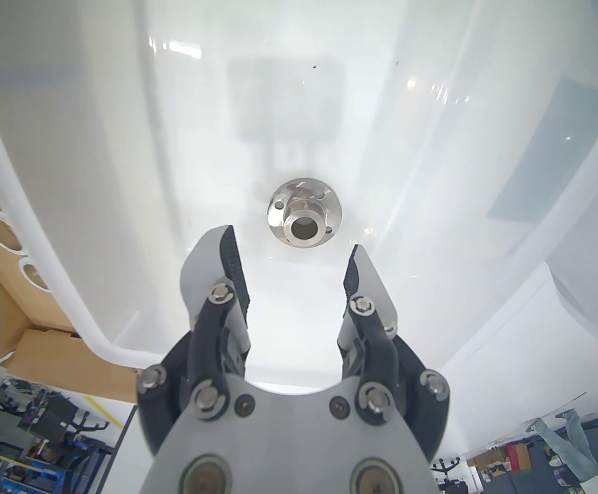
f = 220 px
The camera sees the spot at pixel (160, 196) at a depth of 169 millimeters.
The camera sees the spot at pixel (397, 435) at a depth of 53 millimeters.
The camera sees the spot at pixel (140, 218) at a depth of 180 millimeters.
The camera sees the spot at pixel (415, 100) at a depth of 129 millimeters.
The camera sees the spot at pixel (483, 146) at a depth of 142 millimeters.
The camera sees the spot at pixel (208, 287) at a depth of 94 millimeters.
